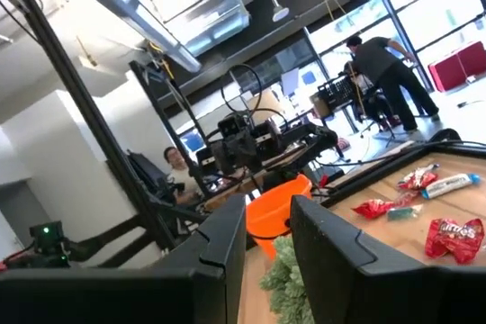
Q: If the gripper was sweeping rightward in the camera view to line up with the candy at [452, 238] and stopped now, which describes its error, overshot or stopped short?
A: stopped short
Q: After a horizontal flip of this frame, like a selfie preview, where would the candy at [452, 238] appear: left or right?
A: left
